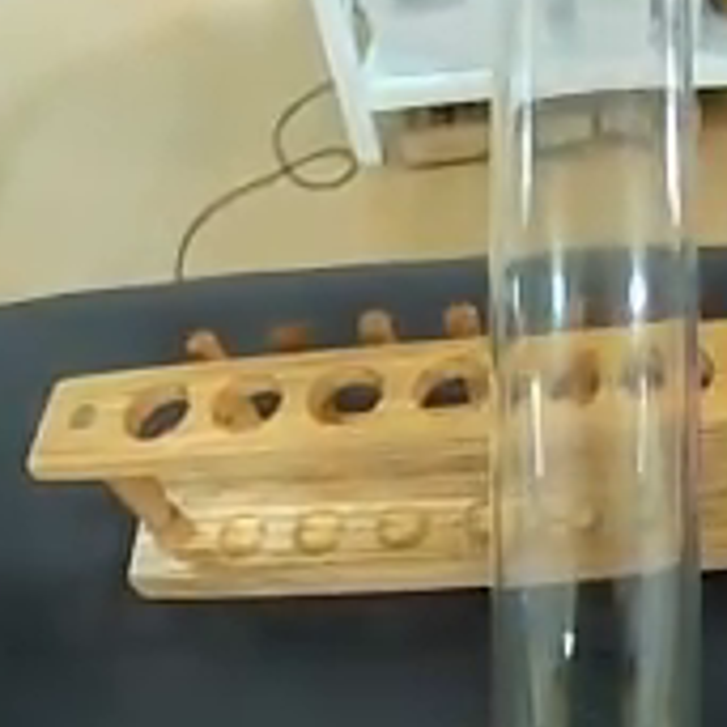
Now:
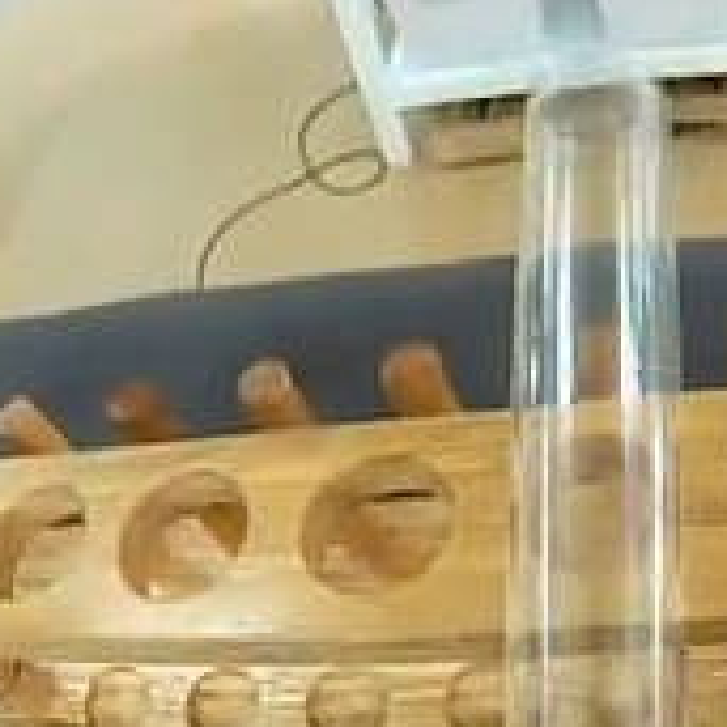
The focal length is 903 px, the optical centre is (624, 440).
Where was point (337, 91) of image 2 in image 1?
[313, 89]
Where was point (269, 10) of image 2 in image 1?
[248, 7]
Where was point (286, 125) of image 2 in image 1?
[263, 121]
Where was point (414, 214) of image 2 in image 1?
[384, 211]
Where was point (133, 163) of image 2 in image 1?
[114, 152]
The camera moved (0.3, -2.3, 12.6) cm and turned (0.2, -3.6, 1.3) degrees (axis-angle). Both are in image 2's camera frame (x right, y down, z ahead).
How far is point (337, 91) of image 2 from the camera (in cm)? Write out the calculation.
Match in image 1: (313, 89)
Lens distortion: too large to triangulate
Depth ~ 174.3 cm
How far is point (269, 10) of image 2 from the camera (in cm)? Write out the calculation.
Match in image 1: (248, 7)
Lens distortion: too large to triangulate
Depth ~ 205.1 cm
